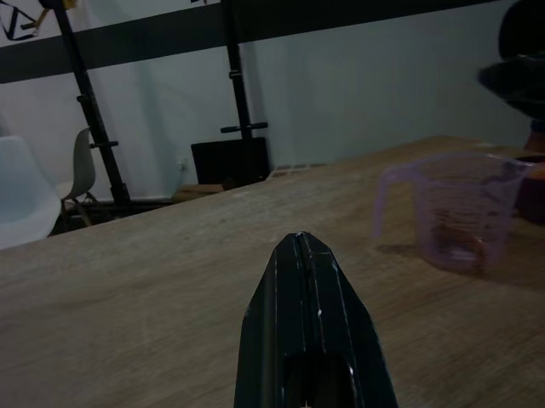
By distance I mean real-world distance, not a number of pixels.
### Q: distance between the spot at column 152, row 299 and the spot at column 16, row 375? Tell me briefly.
Around 5.1in, point to point.

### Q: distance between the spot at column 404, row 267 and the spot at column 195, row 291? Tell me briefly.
Around 9.2in, point to point.

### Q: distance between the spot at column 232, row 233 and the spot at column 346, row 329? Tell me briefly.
Around 17.2in, point to point.

